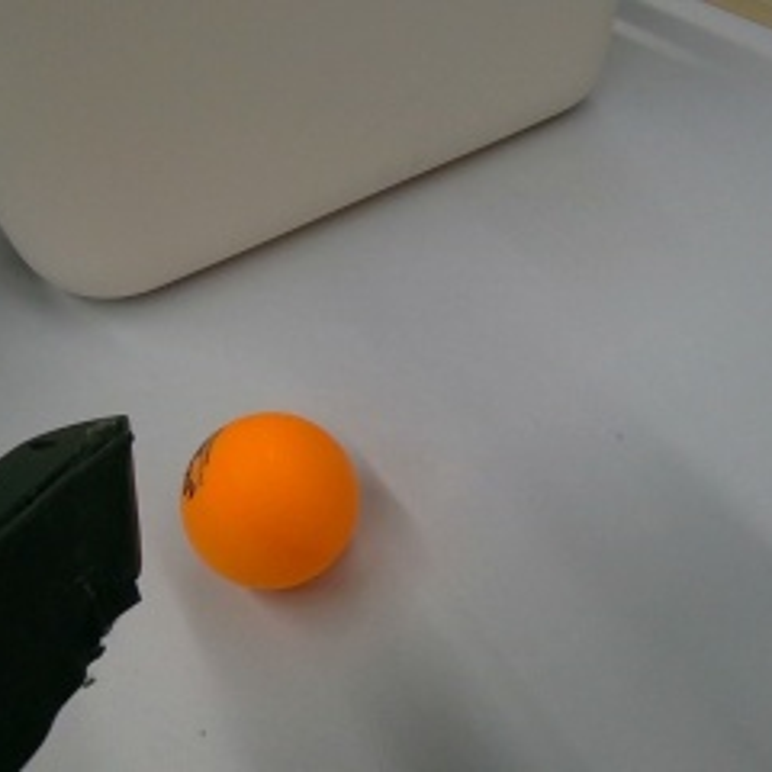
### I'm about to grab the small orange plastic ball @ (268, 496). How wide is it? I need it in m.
Around 0.038 m, I'd say.

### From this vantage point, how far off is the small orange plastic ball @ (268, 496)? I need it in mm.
147 mm, roughly.

